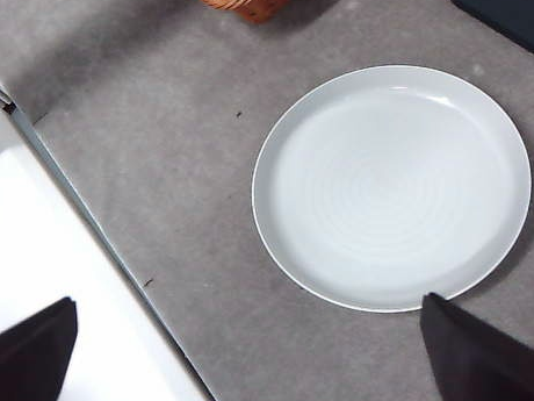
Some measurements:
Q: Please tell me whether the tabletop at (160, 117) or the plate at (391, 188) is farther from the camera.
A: the tabletop
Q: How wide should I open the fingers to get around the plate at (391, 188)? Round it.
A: ~0.19m
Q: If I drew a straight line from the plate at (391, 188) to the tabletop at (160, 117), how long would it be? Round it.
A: ~0.22m
